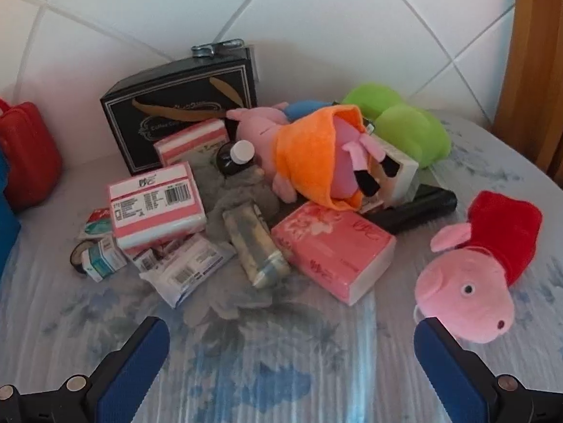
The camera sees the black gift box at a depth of 454 millimeters.
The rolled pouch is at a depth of 302 millimeters.
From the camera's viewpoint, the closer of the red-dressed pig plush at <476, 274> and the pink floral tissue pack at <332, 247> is the red-dressed pig plush.
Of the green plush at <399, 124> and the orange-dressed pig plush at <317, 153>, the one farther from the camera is the green plush.
